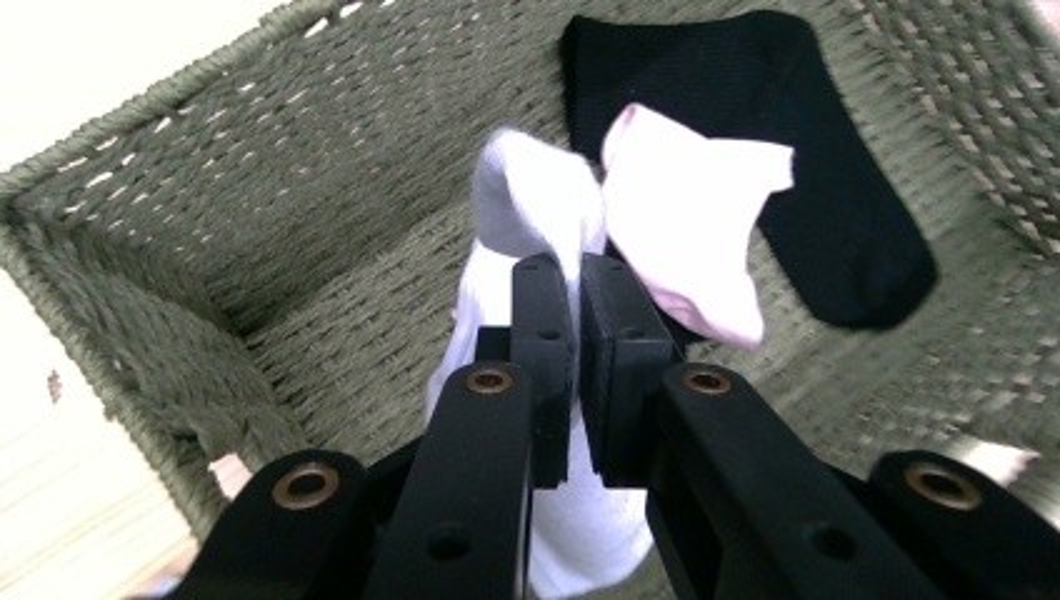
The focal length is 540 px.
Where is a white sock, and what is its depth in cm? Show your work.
Pixel: (691, 183)
Edges: (669, 314), (702, 139)
Span in pixels = sqrt((702 - 669)**2 + (314 - 139)**2) = 178 px
True span ~ 9.0 cm
Depth = focal length * true span / span in pixels = 540 * 9.0 / 178 = 27.3 cm
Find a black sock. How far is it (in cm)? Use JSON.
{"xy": [731, 73], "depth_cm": 28.5}
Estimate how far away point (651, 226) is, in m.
0.260
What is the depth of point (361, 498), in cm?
6.1
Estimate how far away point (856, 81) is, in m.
0.305
